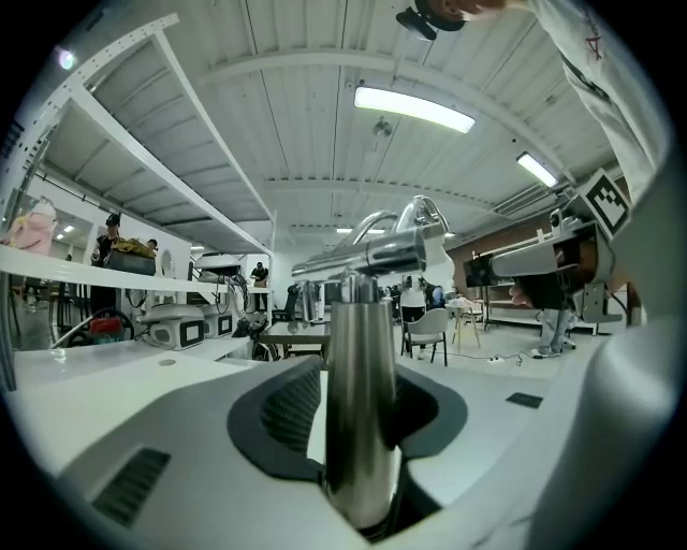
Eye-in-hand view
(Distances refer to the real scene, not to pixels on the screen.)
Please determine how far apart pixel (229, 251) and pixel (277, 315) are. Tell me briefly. Looks like 1.57m.
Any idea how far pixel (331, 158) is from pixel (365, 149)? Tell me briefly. Around 0.49m.
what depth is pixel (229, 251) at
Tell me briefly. Somewhere near 1.55m.
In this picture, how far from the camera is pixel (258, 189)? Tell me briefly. It's 2.27m away.
